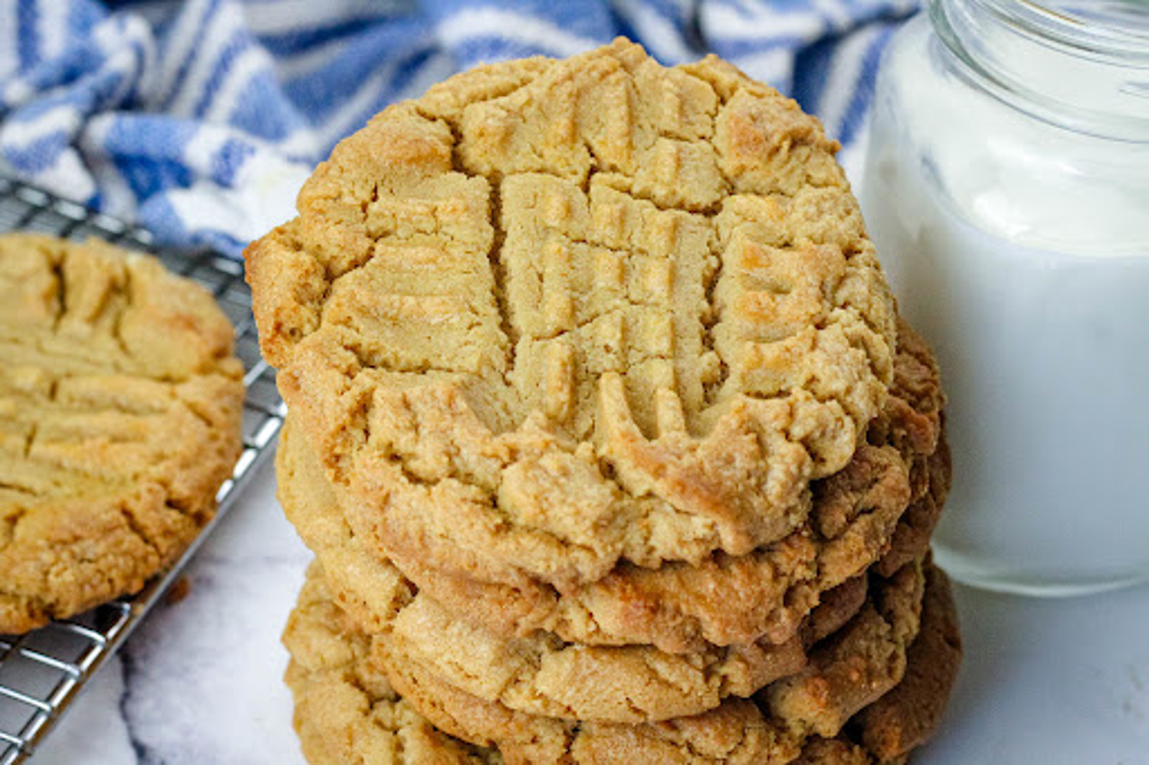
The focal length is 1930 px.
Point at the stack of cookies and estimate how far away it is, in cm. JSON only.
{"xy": [604, 431], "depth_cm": 23.5}
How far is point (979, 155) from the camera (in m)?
0.273
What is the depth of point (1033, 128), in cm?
27.1
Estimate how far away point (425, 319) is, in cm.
24.5
